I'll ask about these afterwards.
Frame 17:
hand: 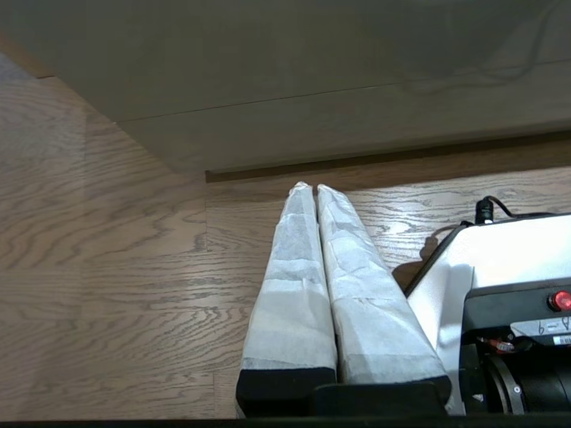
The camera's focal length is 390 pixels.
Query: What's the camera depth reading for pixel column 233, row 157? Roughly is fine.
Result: Estimated at 0.76 m.
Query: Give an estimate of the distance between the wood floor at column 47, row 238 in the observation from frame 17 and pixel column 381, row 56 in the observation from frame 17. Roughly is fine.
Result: Roughly 0.88 m in a straight line.
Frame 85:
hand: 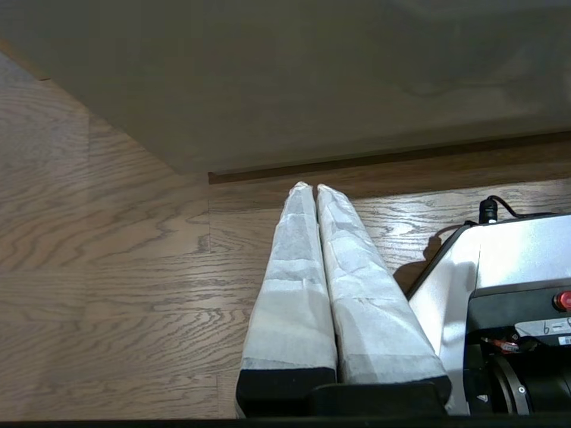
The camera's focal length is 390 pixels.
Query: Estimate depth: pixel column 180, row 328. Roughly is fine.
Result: Somewhere near 0.87 m.
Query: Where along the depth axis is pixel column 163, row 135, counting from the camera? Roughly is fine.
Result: About 0.63 m.
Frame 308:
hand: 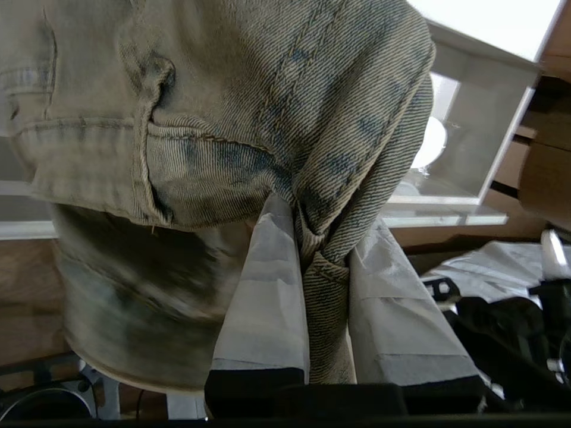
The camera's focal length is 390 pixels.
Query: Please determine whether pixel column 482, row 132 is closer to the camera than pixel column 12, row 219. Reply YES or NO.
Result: NO.
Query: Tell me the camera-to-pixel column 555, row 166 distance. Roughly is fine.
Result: I'd estimate 1.01 m.
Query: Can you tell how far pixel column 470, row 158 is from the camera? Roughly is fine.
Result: Roughly 0.85 m from the viewpoint.
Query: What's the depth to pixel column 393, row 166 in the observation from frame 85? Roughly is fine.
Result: About 0.89 m.
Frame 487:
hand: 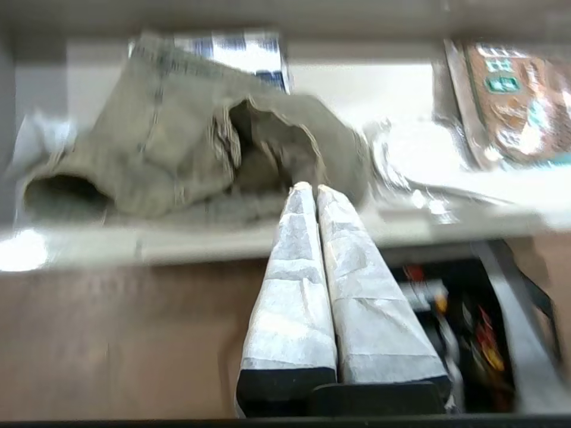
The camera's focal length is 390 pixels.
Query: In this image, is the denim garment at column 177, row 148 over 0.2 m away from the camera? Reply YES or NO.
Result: YES.
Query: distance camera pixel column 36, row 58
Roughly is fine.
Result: I'd say 0.49 m.
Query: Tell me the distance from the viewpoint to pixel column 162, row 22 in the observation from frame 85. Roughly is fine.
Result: 0.38 m or so.
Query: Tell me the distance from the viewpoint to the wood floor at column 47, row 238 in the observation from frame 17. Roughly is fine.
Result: 0.94 m.
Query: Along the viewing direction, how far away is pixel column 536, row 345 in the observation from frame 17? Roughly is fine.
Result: Maybe 0.56 m.
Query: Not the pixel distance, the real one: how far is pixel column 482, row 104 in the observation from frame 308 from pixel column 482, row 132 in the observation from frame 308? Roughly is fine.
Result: roughly 0.06 m
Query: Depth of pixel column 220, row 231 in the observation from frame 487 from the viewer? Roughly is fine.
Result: Around 0.33 m.
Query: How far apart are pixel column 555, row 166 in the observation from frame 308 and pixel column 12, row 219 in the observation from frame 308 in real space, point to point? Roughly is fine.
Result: Around 1.17 m.
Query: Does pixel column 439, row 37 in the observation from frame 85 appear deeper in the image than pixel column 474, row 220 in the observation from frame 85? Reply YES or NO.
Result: NO.
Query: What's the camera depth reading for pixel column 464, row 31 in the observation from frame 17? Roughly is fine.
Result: Around 0.44 m.
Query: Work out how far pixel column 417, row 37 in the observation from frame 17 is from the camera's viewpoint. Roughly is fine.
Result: 0.45 m, roughly.
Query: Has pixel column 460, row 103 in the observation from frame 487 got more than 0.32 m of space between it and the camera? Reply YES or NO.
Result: YES.
